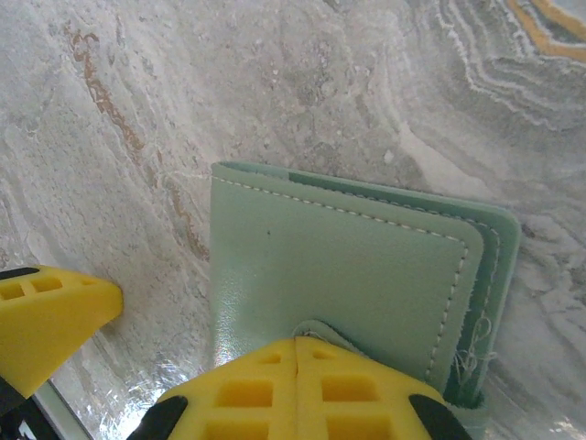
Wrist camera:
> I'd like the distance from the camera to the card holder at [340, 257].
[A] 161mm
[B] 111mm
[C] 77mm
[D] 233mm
[C] 77mm
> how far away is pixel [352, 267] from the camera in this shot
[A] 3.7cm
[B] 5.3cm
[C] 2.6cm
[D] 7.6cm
[D] 7.6cm
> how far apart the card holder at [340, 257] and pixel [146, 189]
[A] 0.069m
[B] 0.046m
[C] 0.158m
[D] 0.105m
[A] 0.069m
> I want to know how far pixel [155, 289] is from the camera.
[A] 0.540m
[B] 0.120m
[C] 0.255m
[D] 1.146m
[B] 0.120m
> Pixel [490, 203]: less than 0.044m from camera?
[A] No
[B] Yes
[A] No
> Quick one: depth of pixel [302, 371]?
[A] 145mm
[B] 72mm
[B] 72mm
